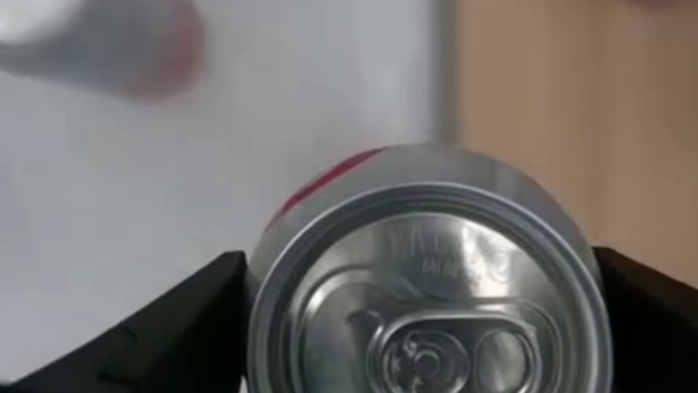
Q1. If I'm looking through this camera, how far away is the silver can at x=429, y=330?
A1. 9.5 centimeters

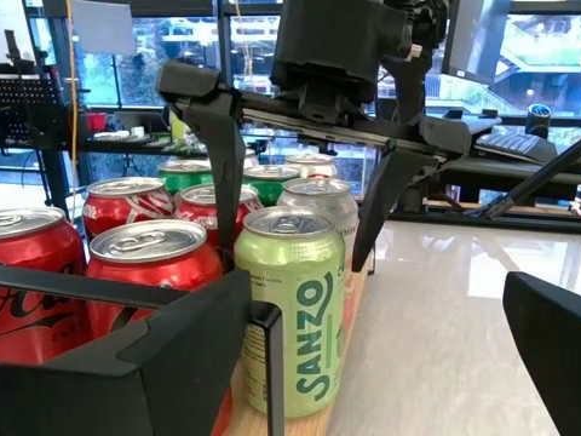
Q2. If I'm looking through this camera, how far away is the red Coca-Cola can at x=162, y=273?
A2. 19.3 centimeters

